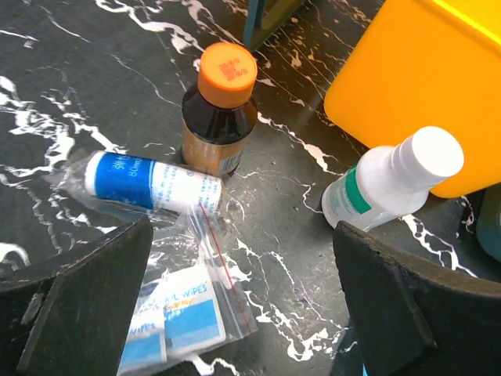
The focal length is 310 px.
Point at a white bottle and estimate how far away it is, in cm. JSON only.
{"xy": [390, 182], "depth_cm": 17.1}
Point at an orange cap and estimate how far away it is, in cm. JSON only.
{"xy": [228, 66], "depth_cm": 14.9}
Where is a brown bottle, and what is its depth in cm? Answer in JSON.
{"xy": [220, 110], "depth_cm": 16.0}
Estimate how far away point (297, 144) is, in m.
0.259
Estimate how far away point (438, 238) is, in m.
0.254
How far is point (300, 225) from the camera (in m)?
0.233
